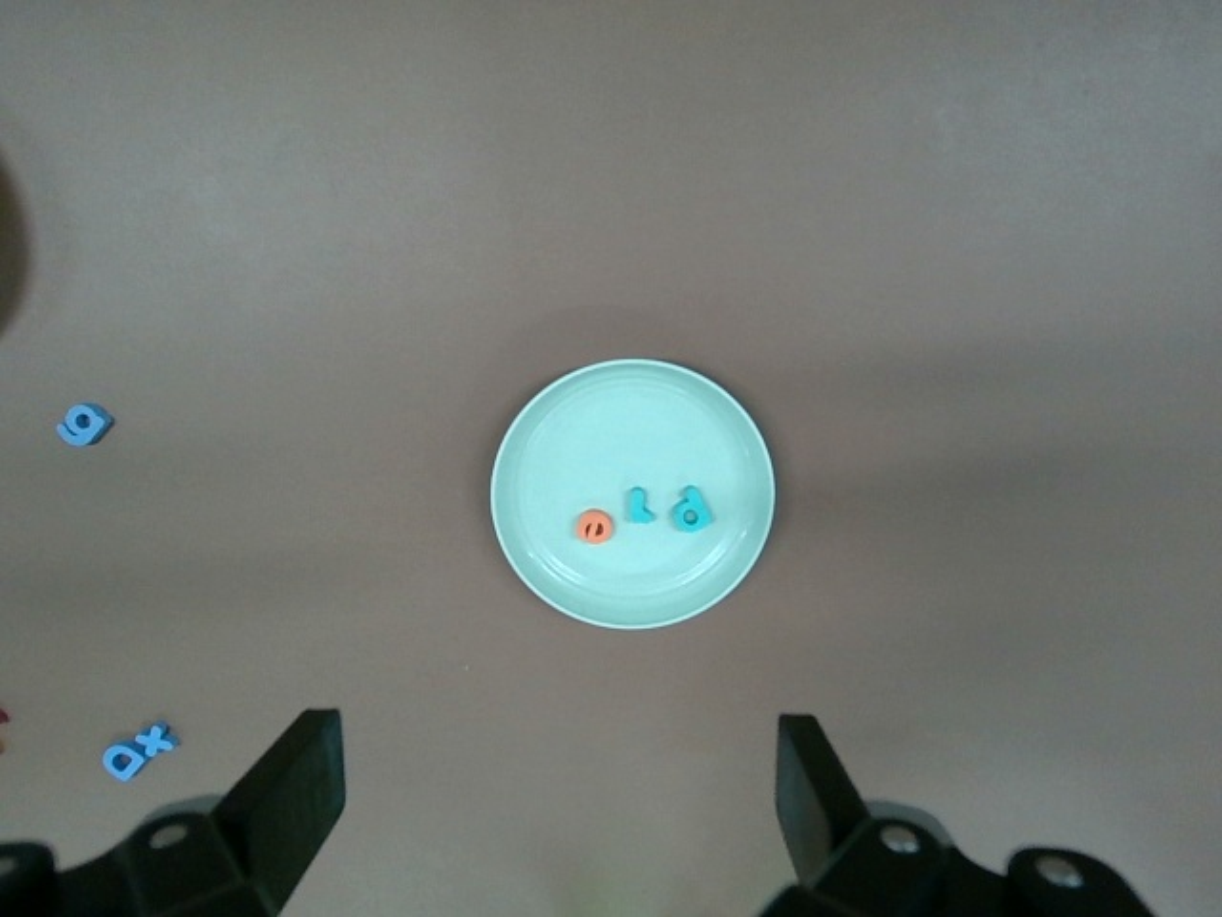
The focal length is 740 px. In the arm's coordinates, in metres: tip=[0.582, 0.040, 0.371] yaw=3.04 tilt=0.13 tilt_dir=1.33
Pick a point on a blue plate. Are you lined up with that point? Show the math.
Blue plate: at (634, 440)
Where the gripper would land: (603, 419)
Offset right in the picture: about 0.022 m
Offset up in the picture: about -0.016 m
Picture right, in the arm's axes = (cos(yaw), sin(yaw)) = (cos(3.04), sin(3.04)) = (-0.995, 0.101)
Picture up, in the arm's axes = (-sin(yaw), cos(yaw)) = (-0.101, -0.995)
Move = offset right * picture right + offset up * picture up = 0.022 * (-0.995, 0.101) + (-0.016) * (-0.101, -0.995) = (-0.020, 0.018) m
Goal = tip + move = (0.582, 0.040) + (-0.020, 0.018) = (0.562, 0.058) m
Distance to move = sqrt((-0.020)^2 + 0.018^2) = 0.027 m
Lined up (within 0.02 m)? 0.027 >= 0.02, so no
